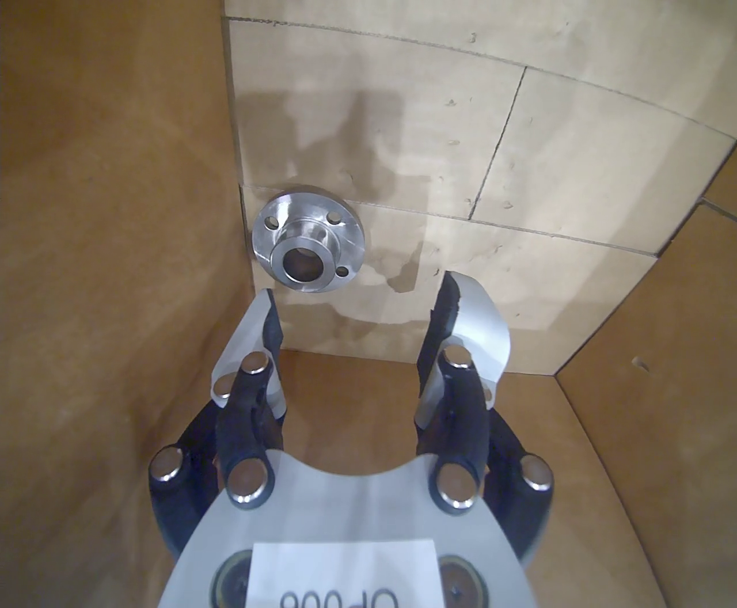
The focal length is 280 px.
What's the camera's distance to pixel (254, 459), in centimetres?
I'd say 6.1 cm.
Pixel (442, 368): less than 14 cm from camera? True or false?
true
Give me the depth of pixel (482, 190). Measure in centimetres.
Somewhere near 15.1 cm.
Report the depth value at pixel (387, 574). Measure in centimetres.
Its depth is about 4.7 cm.
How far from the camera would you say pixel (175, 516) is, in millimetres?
The camera is 63 mm from pixel (175, 516).
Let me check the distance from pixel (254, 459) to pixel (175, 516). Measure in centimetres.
roughly 2.7 cm
